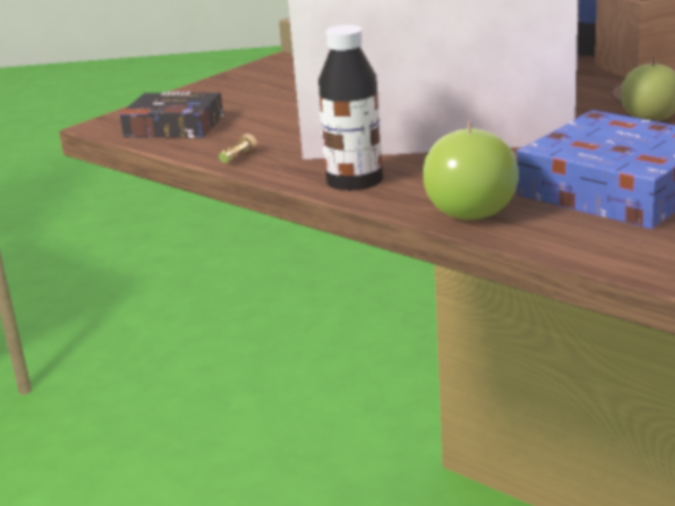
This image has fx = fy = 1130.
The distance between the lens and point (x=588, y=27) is 131.9 cm.
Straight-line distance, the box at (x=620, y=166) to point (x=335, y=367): 152.4 cm.
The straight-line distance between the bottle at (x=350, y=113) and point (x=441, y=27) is 13.1 cm.
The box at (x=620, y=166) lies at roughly 90.1 cm from the camera.
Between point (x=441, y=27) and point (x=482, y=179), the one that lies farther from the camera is point (x=441, y=27).
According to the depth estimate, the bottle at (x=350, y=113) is 97.6 cm from the camera.
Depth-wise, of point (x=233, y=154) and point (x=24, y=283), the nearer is point (x=233, y=154).
